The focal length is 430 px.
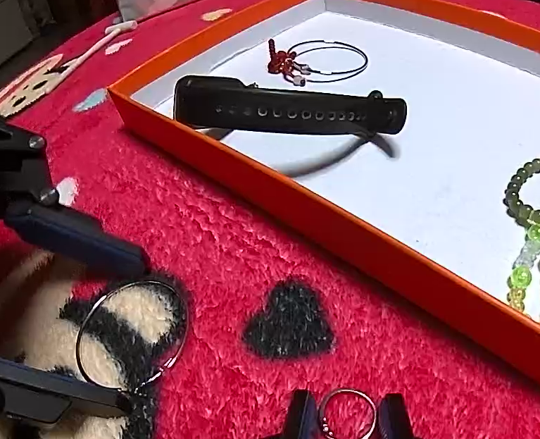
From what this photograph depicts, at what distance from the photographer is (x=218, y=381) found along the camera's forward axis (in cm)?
13.1

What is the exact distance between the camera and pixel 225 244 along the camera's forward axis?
0.564 feet

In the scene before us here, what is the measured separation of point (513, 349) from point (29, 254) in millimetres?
218

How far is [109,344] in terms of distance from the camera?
0.491 feet

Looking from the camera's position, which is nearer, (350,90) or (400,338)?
(400,338)

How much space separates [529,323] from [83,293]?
16.5 cm

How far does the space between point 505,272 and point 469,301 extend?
0.133ft

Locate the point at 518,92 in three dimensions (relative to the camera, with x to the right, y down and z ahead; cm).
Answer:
(13.6, -7.8, 21.0)

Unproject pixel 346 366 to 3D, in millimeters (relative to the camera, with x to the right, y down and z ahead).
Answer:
(23, 46, 128)

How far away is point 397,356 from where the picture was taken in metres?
0.126

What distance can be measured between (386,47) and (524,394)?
23.0cm

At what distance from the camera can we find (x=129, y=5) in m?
0.428

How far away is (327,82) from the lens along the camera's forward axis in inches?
9.56

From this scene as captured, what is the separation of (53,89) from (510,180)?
389 mm

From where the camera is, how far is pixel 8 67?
3246 millimetres

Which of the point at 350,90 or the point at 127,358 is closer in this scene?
the point at 127,358

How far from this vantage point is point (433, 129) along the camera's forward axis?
0.197 meters

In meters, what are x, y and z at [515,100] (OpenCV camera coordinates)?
(0.131, -0.071, 0.205)

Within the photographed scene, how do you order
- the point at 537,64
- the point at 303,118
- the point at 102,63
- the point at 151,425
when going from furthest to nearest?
the point at 102,63 → the point at 537,64 → the point at 303,118 → the point at 151,425

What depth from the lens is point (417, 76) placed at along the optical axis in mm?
234

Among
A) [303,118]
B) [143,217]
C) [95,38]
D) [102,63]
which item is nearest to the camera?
[303,118]

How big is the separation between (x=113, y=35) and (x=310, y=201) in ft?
1.302

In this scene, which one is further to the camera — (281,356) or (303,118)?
(303,118)
